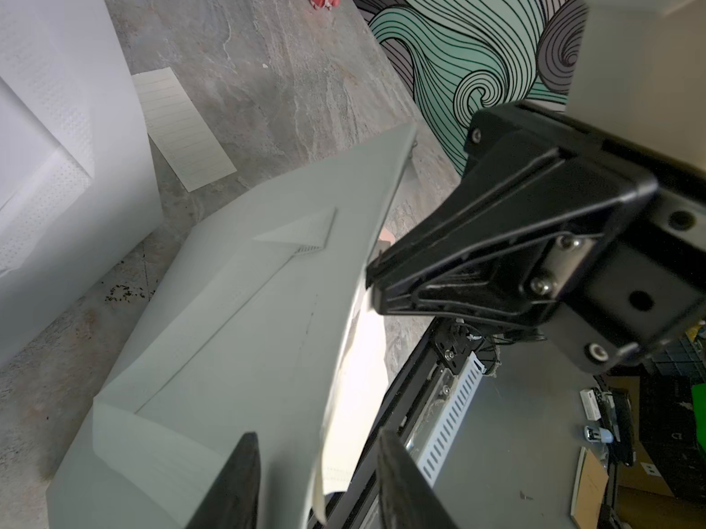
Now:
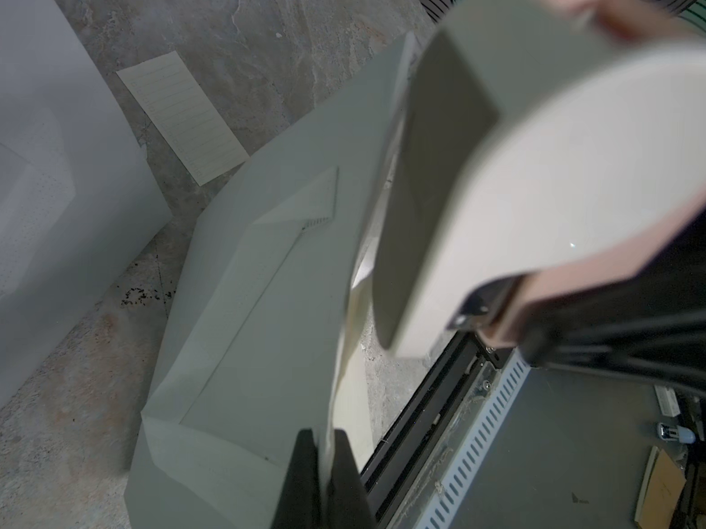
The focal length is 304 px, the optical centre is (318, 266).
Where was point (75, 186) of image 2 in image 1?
[93, 173]
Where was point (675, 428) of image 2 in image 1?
[598, 430]
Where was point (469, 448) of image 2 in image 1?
[432, 448]
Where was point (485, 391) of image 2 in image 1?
[445, 395]
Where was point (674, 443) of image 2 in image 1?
[598, 444]
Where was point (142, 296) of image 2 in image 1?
[127, 294]
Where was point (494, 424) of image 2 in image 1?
[454, 426]
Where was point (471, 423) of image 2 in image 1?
[434, 424]
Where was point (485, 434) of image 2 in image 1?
[446, 436]
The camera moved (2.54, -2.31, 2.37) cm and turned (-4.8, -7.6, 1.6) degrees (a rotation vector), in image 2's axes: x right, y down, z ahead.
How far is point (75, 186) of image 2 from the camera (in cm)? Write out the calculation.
In image 1: (93, 173)
Lens distortion: small
Corrected for the turn = (93, 173) rotated by (4.8, 7.6, -1.6) degrees = (143, 159)
Shift in x = 143 - 75 = 68 px
Pixels from centre = 143 - 318 = -175 px
Depth = (focal length * move right - pixels from centre * move ahead) / shift = (304 * 2.54 - (-175) * 2.37) / 68 = (772.16 - (-414.75)) / 68 = 1186.91 / 68 = 17.5 cm
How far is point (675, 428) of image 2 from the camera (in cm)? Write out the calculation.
In image 1: (598, 430)
Lens distortion: small, but non-square pixels can throw off triangulation
Estimated depth ~ 55.8 cm
